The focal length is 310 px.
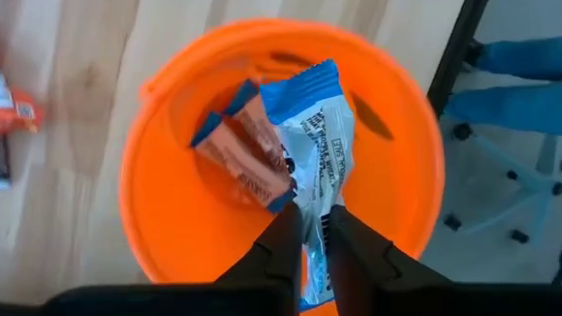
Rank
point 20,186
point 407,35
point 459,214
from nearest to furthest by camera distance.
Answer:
point 20,186, point 407,35, point 459,214

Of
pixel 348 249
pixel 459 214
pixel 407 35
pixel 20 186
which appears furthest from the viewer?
pixel 459 214

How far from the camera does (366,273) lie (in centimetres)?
6.8

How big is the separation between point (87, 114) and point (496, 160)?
4.870 ft

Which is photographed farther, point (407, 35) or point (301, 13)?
point (407, 35)

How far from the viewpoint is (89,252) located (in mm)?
243

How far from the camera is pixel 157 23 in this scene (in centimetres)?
21.6

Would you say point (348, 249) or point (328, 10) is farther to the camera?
point (328, 10)

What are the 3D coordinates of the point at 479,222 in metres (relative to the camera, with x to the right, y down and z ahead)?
(0.852, 0.277, 1.320)

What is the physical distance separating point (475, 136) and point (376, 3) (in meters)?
1.210

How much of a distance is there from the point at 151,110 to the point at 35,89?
149mm

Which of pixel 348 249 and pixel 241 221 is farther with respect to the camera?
pixel 241 221

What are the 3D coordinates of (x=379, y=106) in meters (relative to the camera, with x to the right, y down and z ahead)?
(0.054, -0.029, 0.173)

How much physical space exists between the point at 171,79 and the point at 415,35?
0.708 feet

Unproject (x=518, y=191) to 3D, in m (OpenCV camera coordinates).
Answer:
(1.046, 0.147, 1.346)

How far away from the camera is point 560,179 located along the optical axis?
138.3 cm

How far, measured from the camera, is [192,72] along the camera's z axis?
0.407ft

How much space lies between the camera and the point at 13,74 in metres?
0.206

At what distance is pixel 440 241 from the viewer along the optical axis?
1320 mm

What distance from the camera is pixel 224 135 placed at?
0.720ft

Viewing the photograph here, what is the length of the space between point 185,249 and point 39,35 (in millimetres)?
171

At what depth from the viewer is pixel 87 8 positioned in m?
0.207

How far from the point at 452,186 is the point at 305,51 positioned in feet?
4.313
